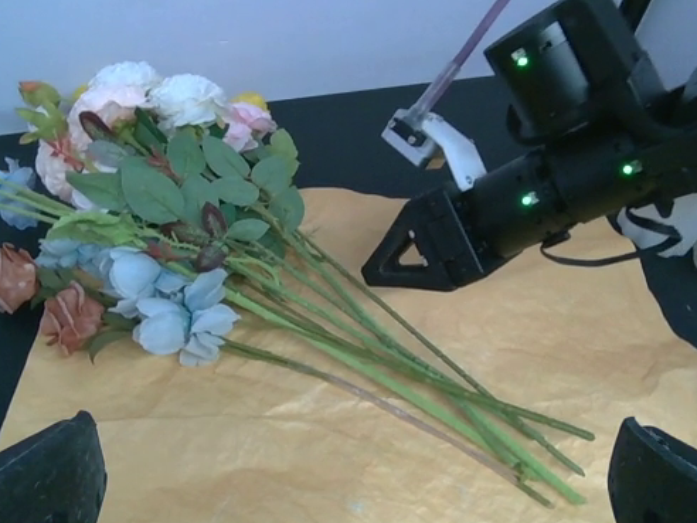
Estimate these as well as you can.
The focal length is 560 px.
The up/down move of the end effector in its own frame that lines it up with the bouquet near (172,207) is 7 cm down.
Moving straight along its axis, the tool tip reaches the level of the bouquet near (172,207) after 32 cm.
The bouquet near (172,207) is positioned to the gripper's left.
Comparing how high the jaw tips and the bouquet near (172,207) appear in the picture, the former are lower.
